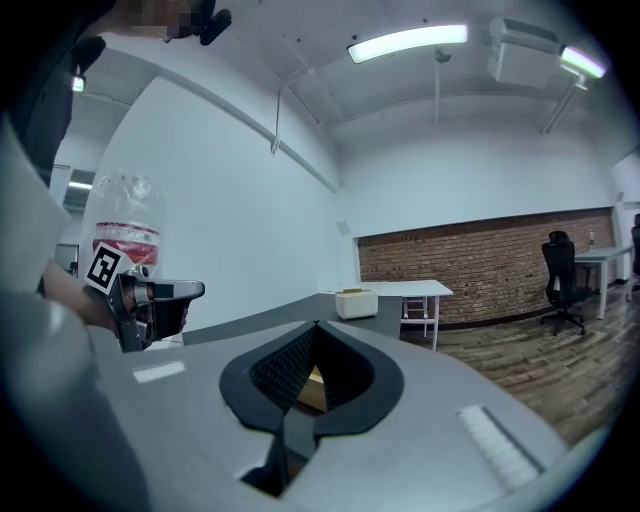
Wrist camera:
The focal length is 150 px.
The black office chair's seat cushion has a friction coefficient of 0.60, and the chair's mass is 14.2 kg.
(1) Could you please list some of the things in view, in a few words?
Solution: Gripper, plastic bottle, tables, office chair, ceiling lights.
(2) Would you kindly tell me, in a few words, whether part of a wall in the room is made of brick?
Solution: Yes, part is brick.
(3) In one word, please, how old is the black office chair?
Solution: Unknown
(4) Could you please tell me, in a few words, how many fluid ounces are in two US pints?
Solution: 32 US fluid ounces.
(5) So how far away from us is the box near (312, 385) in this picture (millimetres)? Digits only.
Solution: 222
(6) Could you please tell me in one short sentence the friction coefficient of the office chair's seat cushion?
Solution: The seat cushion's friction coefficient is 0.60.
